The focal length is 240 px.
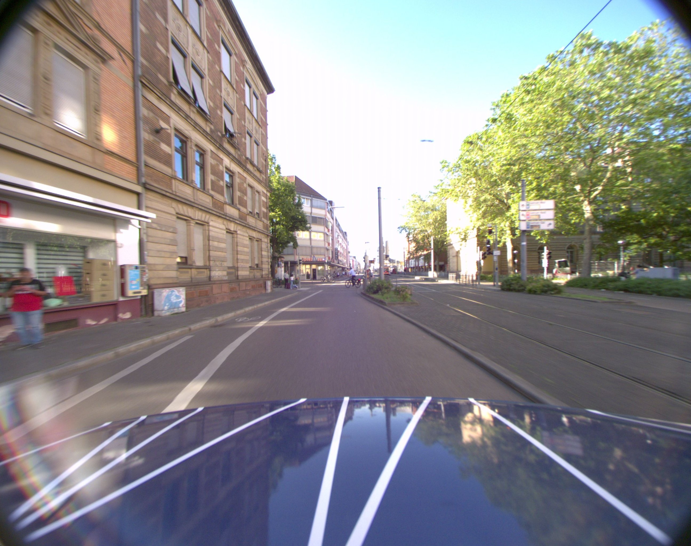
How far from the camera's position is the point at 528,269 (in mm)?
35437

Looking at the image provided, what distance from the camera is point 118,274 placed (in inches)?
300

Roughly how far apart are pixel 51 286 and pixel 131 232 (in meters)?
2.47

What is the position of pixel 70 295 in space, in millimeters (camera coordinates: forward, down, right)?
(6784, 552, -7718)

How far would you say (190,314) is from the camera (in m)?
9.86

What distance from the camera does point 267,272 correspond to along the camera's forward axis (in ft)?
64.0

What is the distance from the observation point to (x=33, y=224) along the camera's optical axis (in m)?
5.74

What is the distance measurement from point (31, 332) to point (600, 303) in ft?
54.8

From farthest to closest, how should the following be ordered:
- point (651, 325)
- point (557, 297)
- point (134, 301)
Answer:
point (557, 297) > point (134, 301) > point (651, 325)

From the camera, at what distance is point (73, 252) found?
7.59m

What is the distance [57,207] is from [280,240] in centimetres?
2744

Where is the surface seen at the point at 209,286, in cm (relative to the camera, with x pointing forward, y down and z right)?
(1207, 54, -682)

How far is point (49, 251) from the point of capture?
6.82 metres

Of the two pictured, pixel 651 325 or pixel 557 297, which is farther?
pixel 557 297

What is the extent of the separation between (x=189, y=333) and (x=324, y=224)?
43.2 metres

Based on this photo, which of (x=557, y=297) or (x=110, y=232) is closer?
(x=110, y=232)

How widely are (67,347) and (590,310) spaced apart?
580 inches

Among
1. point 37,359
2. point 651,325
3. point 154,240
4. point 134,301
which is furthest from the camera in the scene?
point 154,240

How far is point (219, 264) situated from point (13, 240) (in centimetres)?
724

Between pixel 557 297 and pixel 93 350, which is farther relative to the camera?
pixel 557 297

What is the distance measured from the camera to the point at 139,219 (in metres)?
7.59

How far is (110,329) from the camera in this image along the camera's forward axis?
286 inches

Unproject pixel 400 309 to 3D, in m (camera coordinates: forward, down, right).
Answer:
(8.91, 1.24, 1.98)
